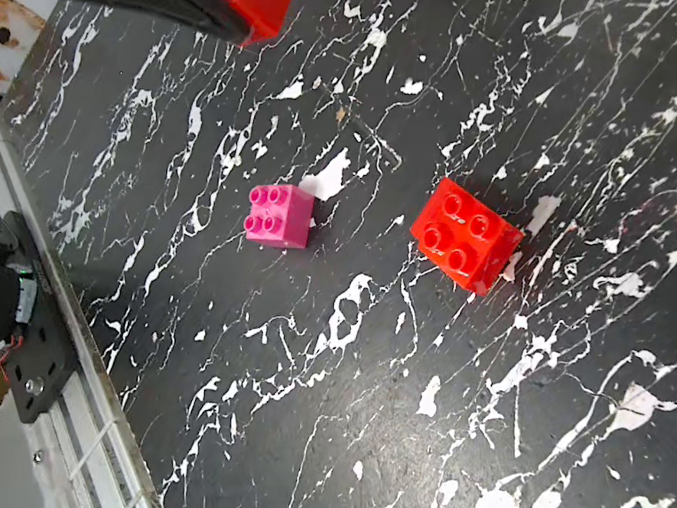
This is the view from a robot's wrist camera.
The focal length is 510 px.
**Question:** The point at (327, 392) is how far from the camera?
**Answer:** approx. 29.2 centimetres

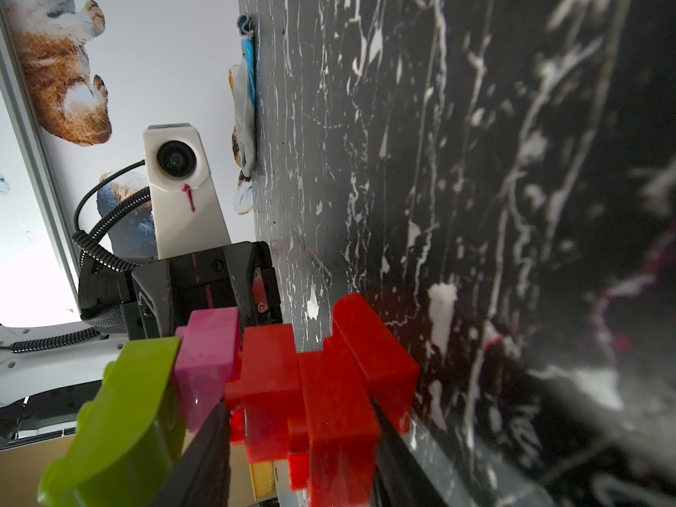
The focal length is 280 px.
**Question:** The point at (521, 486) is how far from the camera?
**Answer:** approx. 6.6 centimetres

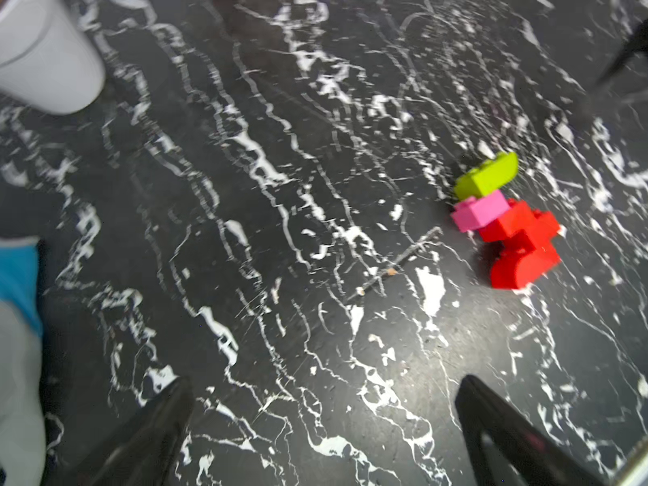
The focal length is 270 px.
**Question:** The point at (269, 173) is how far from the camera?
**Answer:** approx. 25.2 centimetres

